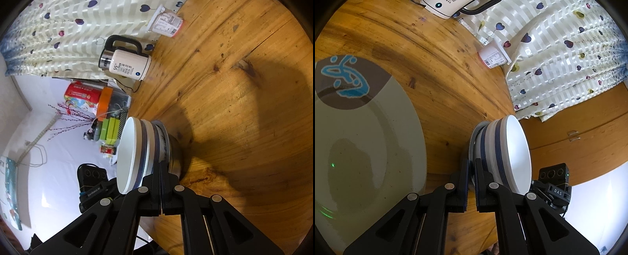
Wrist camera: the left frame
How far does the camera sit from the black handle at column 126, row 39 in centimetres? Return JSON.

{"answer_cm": 40.0}

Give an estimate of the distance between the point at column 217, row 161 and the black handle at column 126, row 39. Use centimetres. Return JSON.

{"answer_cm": 55.9}

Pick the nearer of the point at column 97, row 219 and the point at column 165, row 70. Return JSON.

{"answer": "point at column 97, row 219"}

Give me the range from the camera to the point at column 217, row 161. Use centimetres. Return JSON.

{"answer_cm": 11.1}

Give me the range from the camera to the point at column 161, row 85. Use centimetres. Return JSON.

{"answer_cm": 30.2}

